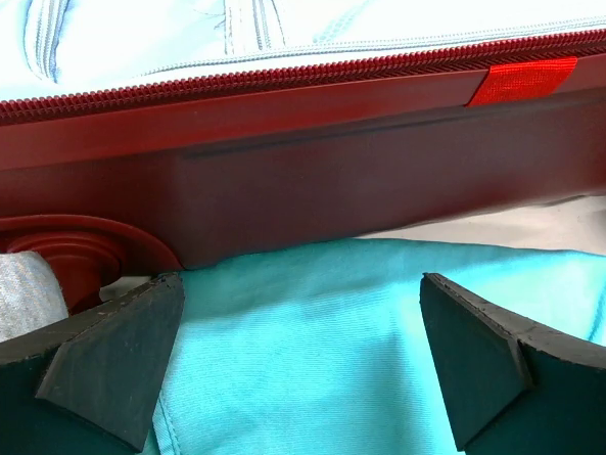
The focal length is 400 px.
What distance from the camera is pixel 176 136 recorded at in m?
0.11

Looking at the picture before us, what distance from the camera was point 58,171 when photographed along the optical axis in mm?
117

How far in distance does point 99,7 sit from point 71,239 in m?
0.11

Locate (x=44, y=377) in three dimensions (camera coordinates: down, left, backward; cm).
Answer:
(2.9, 5.0, -7.7)

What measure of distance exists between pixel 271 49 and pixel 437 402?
0.15 meters

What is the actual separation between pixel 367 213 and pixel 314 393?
8.0 centimetres

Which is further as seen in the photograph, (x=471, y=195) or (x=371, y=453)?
(x=471, y=195)

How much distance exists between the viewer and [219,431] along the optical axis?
0.486 ft

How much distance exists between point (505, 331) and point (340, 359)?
0.284ft

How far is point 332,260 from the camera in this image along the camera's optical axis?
0.19m

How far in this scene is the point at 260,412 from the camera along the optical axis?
152mm

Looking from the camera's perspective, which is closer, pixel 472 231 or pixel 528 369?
pixel 528 369

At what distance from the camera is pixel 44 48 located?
15.9 centimetres

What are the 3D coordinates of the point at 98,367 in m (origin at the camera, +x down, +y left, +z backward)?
(0.033, 0.049, -0.095)

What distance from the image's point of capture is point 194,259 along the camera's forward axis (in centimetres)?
18.1

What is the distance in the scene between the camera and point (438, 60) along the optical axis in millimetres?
113

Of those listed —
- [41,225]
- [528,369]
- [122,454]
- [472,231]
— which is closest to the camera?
[528,369]

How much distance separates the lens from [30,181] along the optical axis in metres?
0.12

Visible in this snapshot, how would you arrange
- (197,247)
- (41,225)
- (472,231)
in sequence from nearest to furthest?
(41,225) → (197,247) → (472,231)

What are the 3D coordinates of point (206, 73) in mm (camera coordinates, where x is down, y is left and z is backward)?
(-41, 25, -107)

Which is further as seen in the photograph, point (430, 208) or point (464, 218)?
point (464, 218)

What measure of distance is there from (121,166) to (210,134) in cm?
2.9

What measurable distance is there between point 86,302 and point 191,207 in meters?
0.06
